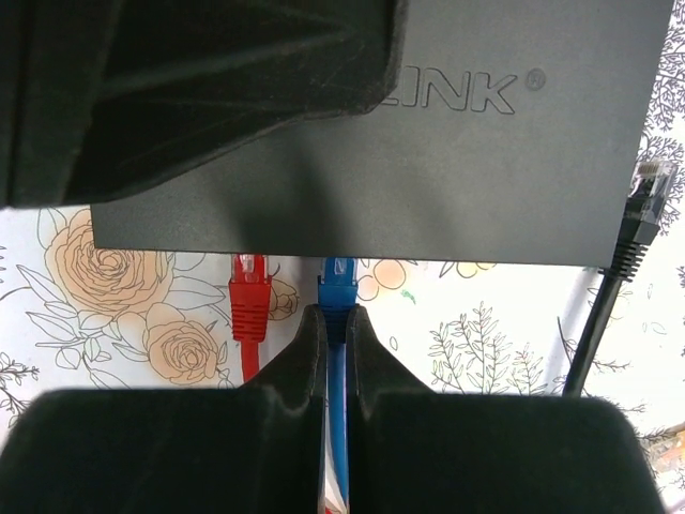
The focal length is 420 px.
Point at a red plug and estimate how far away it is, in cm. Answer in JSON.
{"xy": [248, 295], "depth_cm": 14.2}
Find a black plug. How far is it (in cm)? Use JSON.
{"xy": [648, 205], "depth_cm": 14.4}
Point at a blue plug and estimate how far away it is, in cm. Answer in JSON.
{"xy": [341, 281], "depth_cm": 13.9}
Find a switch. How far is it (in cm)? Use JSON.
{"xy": [503, 181], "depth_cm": 12.2}
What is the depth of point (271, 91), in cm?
7.5
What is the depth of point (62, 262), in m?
0.144
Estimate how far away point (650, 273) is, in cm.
16.4
